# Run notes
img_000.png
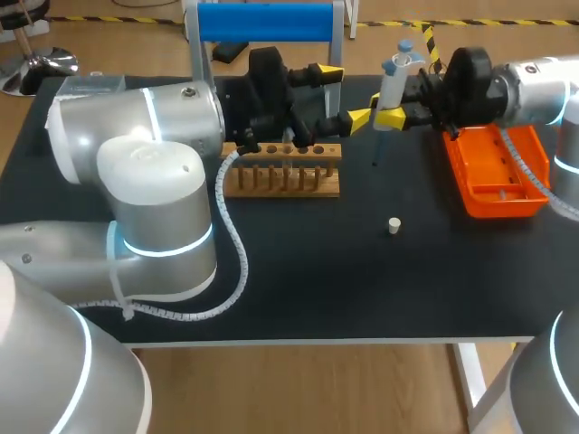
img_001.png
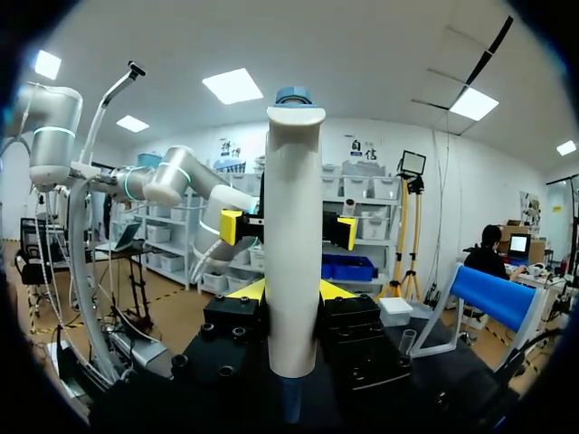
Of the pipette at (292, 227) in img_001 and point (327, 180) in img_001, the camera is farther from point (327, 180) in img_001.
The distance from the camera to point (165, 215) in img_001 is 2.6 meters.
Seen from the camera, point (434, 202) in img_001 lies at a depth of 2.1 meters.
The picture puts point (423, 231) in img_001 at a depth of 2.1 meters.
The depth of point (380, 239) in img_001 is 1.8 meters.
